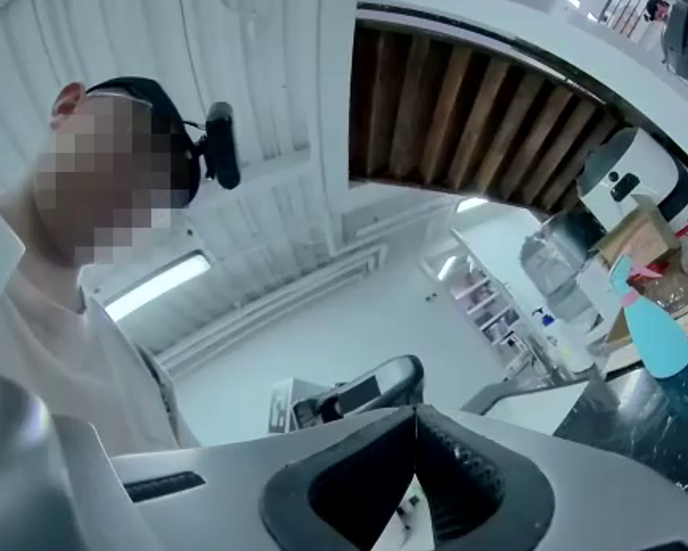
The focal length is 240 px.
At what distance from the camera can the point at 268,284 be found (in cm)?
290.0

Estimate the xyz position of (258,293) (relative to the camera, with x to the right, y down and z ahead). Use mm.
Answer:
(-1026, 210, 2948)

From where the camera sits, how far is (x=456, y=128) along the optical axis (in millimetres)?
1581

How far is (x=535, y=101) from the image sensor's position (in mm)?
1203

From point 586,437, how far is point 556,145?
234.7 centimetres

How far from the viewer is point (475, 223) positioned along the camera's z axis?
2.952 m

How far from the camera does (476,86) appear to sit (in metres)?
1.307

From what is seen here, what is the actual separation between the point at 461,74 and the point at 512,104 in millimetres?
501

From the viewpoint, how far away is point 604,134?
3.569 ft

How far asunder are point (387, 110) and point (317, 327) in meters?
2.277

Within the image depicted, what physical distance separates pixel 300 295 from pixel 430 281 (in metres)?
1.685

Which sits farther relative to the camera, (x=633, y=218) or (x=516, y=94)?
(x=516, y=94)

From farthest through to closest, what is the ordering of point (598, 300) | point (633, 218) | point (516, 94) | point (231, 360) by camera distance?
point (231, 360) > point (516, 94) > point (598, 300) > point (633, 218)

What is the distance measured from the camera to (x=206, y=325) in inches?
109.18

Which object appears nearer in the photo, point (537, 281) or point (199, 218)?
point (537, 281)

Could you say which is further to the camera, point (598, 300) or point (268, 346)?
point (268, 346)

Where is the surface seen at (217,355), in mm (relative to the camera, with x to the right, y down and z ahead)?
(-1510, 899, 2731)

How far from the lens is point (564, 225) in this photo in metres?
1.128

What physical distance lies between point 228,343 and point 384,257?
2104mm

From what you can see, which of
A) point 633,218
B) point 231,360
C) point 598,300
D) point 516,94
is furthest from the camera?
point 231,360

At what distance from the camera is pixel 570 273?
1123mm

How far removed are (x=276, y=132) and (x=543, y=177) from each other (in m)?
2.319

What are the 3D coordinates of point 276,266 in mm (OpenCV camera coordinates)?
(-757, -99, 2761)
